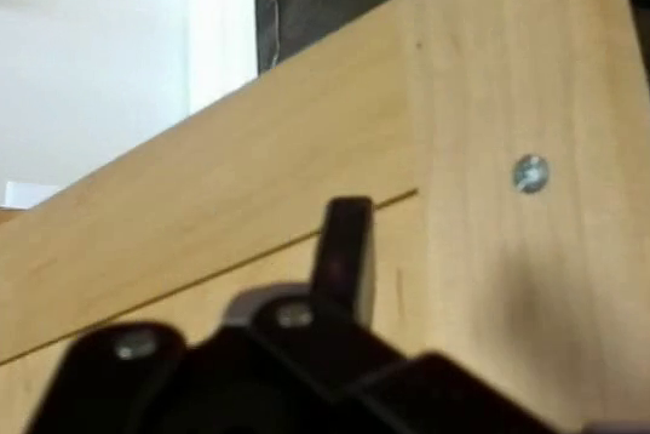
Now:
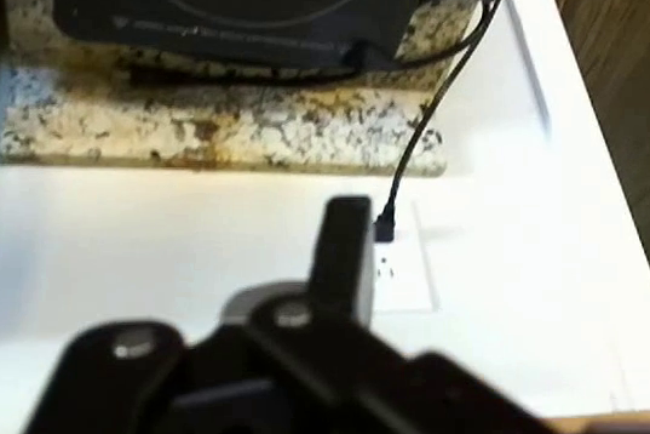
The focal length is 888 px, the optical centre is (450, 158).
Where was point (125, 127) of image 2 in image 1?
out of view
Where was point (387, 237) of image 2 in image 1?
out of view
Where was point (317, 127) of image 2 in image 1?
out of view
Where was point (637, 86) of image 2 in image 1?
out of view
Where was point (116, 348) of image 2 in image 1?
on the gripper
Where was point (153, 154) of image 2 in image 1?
out of view
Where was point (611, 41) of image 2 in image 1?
out of view
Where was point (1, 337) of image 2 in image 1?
out of view
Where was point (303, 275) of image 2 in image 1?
out of view
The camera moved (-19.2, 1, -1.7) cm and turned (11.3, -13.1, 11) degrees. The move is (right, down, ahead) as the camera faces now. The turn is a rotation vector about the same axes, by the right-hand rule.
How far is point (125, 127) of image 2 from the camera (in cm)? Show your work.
Match in image 1: out of view, so can't triangulate
Depth by eye ~ 83.4 cm
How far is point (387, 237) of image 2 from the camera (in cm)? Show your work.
Match in image 1: out of view, so can't triangulate
Depth by eye ~ 85.9 cm
